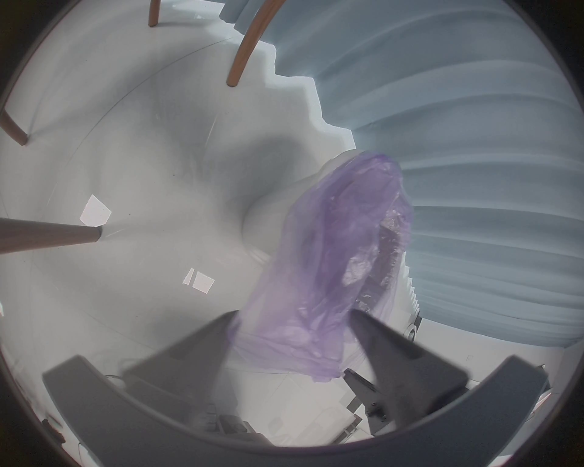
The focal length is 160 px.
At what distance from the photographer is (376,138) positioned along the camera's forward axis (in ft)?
1.358

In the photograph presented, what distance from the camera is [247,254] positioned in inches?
13.40

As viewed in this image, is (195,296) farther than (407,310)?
No

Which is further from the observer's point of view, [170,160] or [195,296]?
[195,296]

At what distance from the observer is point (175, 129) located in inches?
8.95

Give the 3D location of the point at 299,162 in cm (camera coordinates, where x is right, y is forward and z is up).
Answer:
(2.1, 39.9, 19.2)

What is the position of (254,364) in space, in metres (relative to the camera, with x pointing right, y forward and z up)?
(-0.107, 0.366, -0.377)

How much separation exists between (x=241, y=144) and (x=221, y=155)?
53mm

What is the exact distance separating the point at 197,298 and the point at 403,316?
5.647 ft

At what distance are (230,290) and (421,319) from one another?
2.555 meters

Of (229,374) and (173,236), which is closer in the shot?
(173,236)

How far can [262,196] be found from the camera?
349 mm

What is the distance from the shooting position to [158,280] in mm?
239

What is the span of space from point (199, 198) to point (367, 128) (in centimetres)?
52.3

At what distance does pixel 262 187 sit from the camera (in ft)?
1.142

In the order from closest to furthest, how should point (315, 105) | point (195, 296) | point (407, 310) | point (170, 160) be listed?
point (170, 160) < point (195, 296) < point (315, 105) < point (407, 310)

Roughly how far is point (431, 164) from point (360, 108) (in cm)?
24.5

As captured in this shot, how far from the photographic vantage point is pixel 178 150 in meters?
0.239

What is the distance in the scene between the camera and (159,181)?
22.9 centimetres

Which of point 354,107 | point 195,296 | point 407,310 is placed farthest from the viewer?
point 407,310

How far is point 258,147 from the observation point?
33.2 cm

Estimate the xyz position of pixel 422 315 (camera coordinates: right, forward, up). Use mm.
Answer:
(1734, 1569, -1080)

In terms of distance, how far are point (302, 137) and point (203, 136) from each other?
0.257 metres
